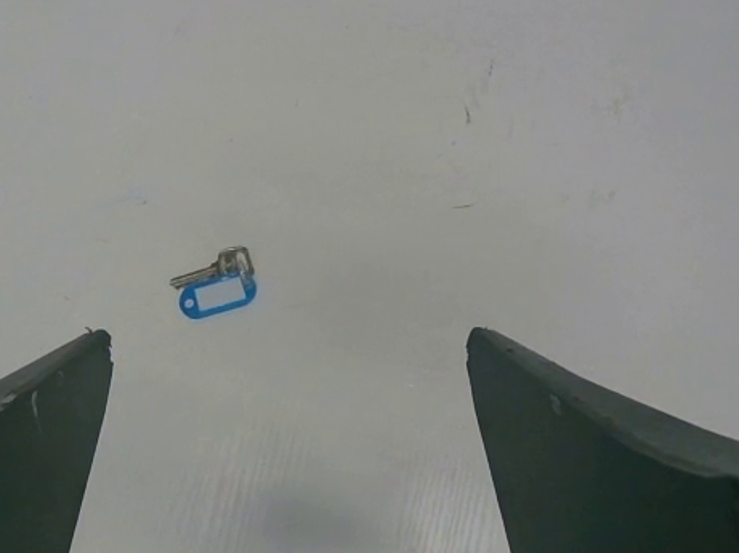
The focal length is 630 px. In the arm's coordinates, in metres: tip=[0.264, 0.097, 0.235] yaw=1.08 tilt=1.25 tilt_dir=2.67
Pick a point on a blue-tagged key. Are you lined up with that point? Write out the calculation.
Blue-tagged key: at (218, 287)
Going straight down, the gripper lands at: (310, 443)
Offset right in the image ≈ -0.056 m
Offset up in the image ≈ 0.094 m
Image right, in the arm's axes = (cos(yaw), sin(yaw)) = (cos(1.08), sin(1.08)) = (0.471, 0.882)
Image up, in the arm's axes = (-sin(yaw), cos(yaw)) = (-0.882, 0.471)
Move = offset right × image right + offset up × image up = -0.056 × (0.471, 0.882) + 0.094 × (-0.882, 0.471) = (-0.109, -0.005) m
Goal = tip + move = (0.264, 0.097) + (-0.109, -0.005) = (0.155, 0.092) m
Length of the move = √((-0.109)² + (-0.005)²) = 0.109 m
Lined up (within 0.02 m)? 0.109 ≥ 0.02, so no
